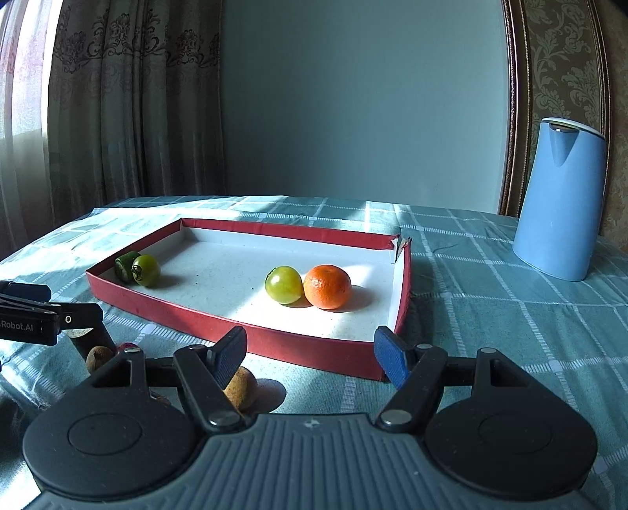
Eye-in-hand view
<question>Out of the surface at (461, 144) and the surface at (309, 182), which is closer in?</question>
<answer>surface at (461, 144)</answer>
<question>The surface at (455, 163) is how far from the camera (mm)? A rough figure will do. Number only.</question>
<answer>913</answer>
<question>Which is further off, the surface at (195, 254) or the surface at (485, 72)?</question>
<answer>surface at (485, 72)</answer>
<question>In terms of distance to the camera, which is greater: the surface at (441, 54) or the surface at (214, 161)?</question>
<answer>surface at (214, 161)</answer>
